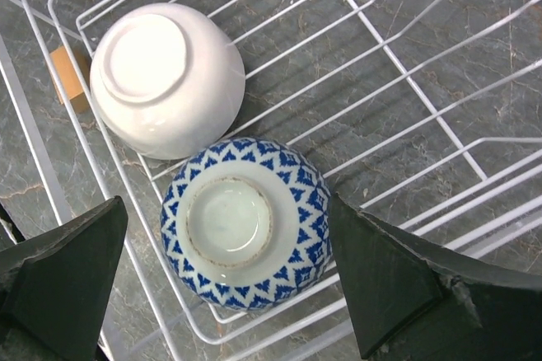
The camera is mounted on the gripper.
right shift needed to reach the white bowl at (166, 67)?
Answer:
no
After going 7 inches forward, am I still short of the white bowl at (166, 67)?
Answer:
no
What is the depth value of the blue-and-white bowl at (245, 212) (inches)? Roughly is fine.
Answer:
7 inches
